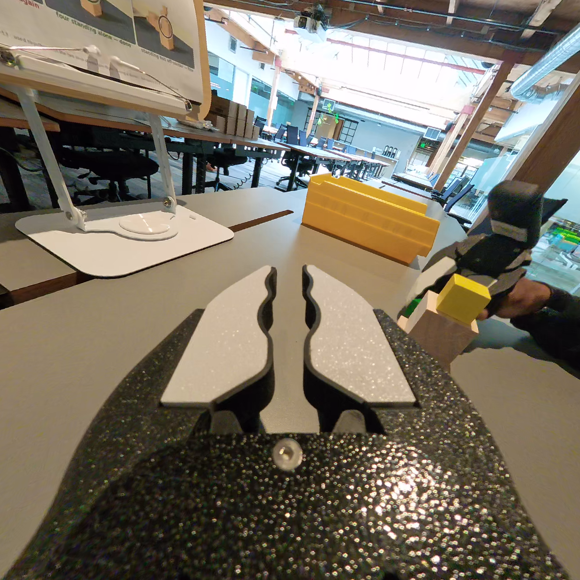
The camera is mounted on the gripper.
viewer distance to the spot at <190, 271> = 0.299 m
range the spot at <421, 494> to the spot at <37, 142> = 0.410 m
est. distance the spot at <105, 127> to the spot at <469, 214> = 5.429 m
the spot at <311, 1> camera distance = 4.477 m
